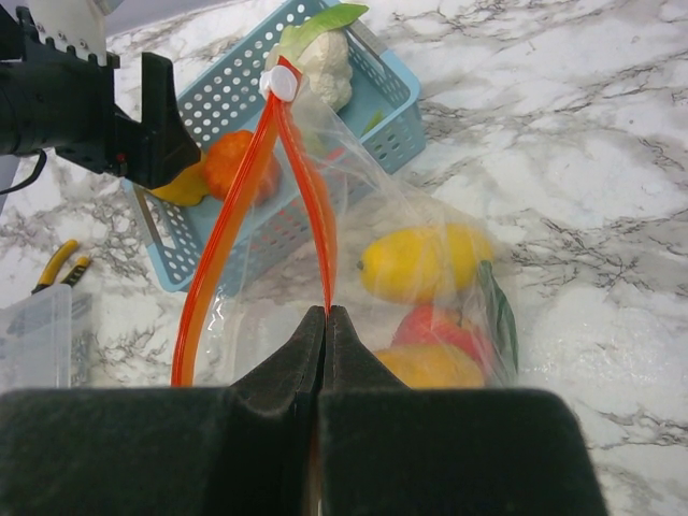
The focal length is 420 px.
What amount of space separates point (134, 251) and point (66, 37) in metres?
0.300

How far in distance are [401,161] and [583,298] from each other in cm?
20.6

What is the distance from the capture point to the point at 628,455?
11.73 inches

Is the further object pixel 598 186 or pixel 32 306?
pixel 32 306

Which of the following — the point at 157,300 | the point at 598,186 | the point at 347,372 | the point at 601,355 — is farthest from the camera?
the point at 157,300

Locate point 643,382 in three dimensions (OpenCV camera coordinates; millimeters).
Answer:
(218, 90, 307)

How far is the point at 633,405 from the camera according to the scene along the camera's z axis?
30.5 cm

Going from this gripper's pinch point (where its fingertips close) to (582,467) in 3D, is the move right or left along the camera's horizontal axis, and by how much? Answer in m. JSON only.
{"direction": "right", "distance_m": 0.023}

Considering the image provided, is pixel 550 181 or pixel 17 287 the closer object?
pixel 550 181

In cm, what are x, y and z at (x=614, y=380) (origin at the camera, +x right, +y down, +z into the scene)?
(20.1, 9.0, 31.4)

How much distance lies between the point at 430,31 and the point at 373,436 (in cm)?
52.0

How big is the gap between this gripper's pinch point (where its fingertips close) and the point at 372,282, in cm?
16.1

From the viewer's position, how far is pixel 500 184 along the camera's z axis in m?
0.389

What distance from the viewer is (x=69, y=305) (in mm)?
508

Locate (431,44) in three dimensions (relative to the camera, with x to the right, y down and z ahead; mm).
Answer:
(93, -238, 462)

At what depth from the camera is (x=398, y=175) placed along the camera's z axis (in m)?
0.430

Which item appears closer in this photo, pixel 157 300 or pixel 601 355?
pixel 601 355

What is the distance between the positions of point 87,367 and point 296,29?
0.461m

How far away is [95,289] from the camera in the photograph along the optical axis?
54.9 cm

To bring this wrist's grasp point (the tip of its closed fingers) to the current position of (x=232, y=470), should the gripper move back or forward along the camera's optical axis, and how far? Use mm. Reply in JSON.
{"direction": "back", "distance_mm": 111}

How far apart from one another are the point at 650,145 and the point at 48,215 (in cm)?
76.2

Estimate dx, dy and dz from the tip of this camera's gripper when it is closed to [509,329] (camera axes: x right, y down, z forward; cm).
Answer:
(13.5, 3.5, 18.5)

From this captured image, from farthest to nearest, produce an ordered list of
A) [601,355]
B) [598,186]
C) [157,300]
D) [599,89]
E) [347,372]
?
[157,300] > [599,89] > [598,186] > [601,355] > [347,372]

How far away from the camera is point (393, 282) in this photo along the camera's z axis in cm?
30.2

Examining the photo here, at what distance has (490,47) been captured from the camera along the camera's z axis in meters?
0.433

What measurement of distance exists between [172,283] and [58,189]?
398 mm

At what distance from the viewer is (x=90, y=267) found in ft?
1.854
